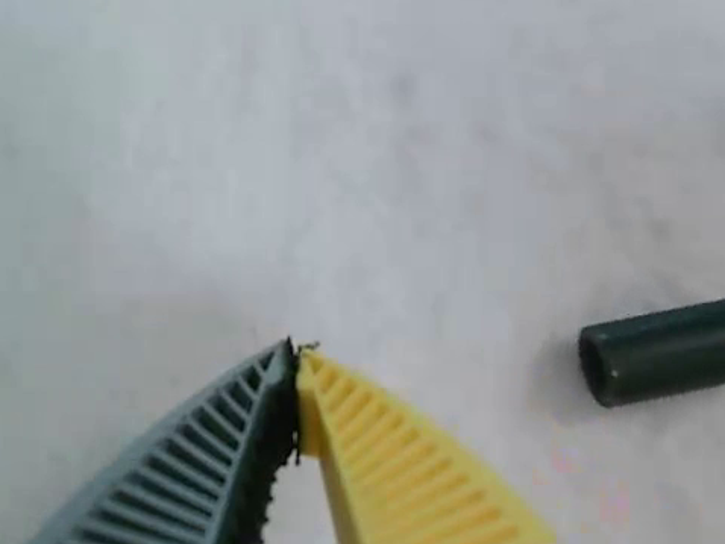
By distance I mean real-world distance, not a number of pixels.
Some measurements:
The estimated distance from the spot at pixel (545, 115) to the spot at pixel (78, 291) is 5.2 in.
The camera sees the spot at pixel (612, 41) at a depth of 7.6 in.
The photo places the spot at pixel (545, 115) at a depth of 7.3 in.
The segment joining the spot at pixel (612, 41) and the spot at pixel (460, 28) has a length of 1.7 in.
